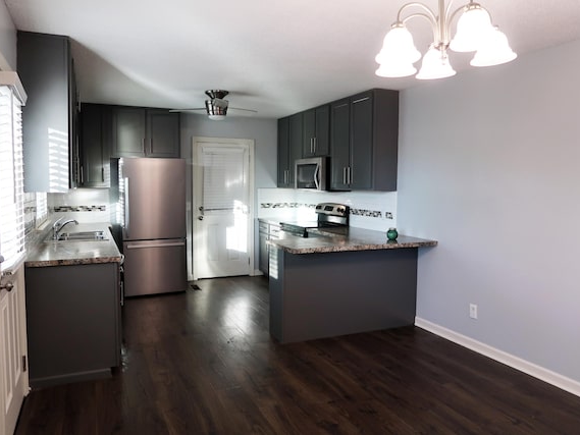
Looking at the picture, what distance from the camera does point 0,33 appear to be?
7.58ft

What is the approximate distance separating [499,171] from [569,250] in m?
0.78

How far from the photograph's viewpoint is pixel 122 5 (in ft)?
7.86

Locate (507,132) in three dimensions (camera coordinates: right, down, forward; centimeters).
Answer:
(167, -65, 343)

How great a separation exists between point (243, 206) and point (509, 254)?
3.86 metres

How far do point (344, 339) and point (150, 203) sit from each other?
2846mm

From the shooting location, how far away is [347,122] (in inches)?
188

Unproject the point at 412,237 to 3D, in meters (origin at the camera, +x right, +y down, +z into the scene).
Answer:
(1.19, 0.20, 4.33)

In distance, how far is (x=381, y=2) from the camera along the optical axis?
2.36 m

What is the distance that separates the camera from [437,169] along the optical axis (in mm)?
4060

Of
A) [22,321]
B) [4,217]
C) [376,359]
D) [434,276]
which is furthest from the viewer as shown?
[434,276]

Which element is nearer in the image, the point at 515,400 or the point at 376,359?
the point at 515,400

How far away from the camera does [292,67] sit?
143 inches

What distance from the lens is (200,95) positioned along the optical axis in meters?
4.69

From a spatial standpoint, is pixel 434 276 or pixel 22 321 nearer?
pixel 22 321

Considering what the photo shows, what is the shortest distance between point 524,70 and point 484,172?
801 millimetres

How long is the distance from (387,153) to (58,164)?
2982 mm

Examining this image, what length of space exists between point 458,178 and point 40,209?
4.02 metres

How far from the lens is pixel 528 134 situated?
10.7 feet

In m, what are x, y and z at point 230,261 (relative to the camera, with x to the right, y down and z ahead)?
(-0.86, 0.63, 6.38)

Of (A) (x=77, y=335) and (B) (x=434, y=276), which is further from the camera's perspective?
(B) (x=434, y=276)

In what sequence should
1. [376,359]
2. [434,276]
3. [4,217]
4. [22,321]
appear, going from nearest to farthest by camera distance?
[4,217], [22,321], [376,359], [434,276]

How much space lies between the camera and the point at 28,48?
293 centimetres
